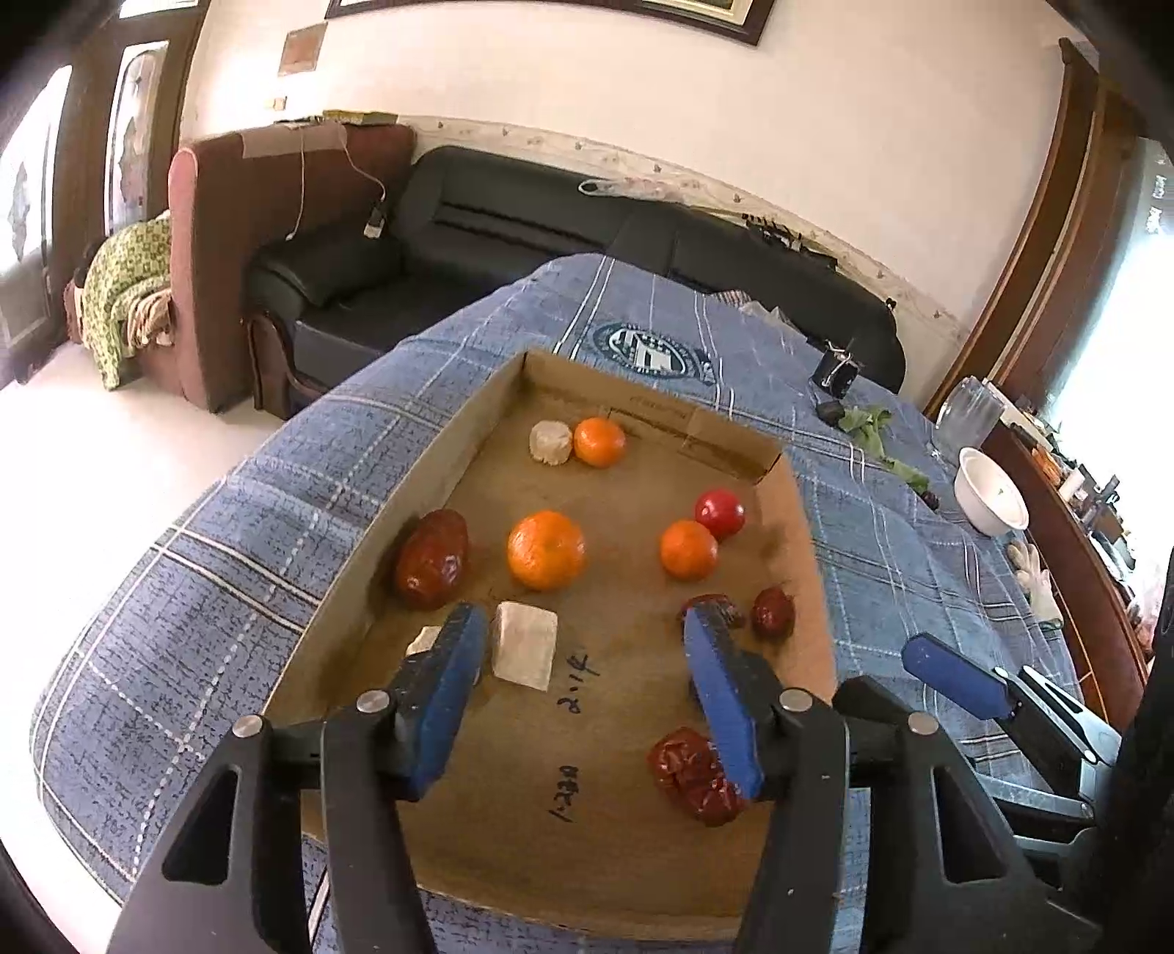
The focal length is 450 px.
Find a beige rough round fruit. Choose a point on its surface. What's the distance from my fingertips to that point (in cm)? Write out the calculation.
Where the fingertips would meet: pixel (584, 611), depth ≈ 13.1 cm
Beige rough round fruit: pixel (552, 442), depth ≈ 26.2 cm
Forward = object depth - fingertip depth = 26.2 - 13.1 = 13.1 cm
Right of the fingertips ≈ -1.9 cm
Down from the fingertips ≈ -6.5 cm
Distance = √(forward² + right² + down²) = √(13.1² + (-1.9)² + (-6.5)²) = 14.7 cm
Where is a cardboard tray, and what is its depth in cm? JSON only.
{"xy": [629, 866], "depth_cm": 12.3}
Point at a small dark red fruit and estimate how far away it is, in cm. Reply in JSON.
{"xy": [719, 511], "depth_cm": 25.5}
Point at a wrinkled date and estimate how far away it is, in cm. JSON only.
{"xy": [430, 568], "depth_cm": 17.0}
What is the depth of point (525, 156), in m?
1.309
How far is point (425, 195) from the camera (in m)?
1.232
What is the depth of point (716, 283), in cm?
122.7
